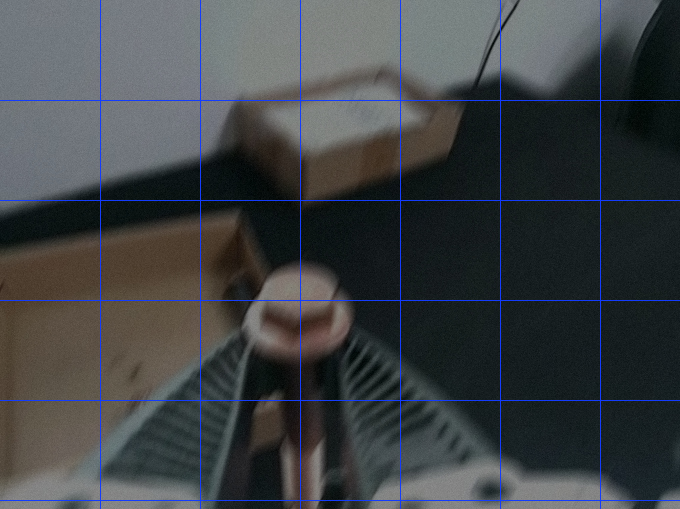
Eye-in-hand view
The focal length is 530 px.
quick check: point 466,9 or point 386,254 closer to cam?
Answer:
point 386,254
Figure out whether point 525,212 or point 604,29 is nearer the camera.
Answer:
point 525,212
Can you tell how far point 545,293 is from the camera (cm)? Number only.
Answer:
42
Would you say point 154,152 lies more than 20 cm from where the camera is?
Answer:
yep
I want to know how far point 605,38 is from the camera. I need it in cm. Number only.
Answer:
87
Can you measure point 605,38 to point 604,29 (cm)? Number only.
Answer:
2
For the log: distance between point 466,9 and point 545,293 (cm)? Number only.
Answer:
37
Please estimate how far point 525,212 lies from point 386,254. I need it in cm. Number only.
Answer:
17
